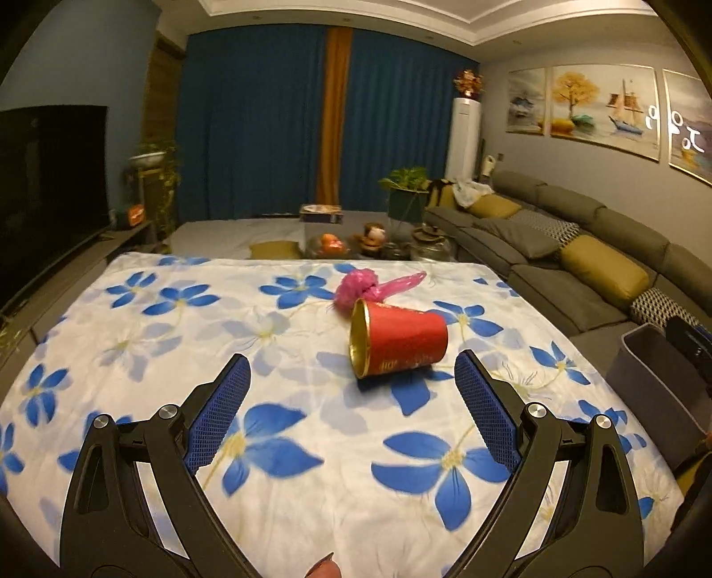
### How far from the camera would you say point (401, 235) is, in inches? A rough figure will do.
Approx. 45 inches.

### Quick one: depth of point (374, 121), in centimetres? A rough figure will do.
Approx. 276 centimetres.

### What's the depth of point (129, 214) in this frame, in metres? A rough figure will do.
Approx. 1.31 metres.

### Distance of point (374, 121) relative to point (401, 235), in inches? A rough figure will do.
Approx. 92 inches.

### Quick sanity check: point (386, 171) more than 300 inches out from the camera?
No.

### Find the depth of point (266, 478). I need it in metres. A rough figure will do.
Approx. 0.15 metres.

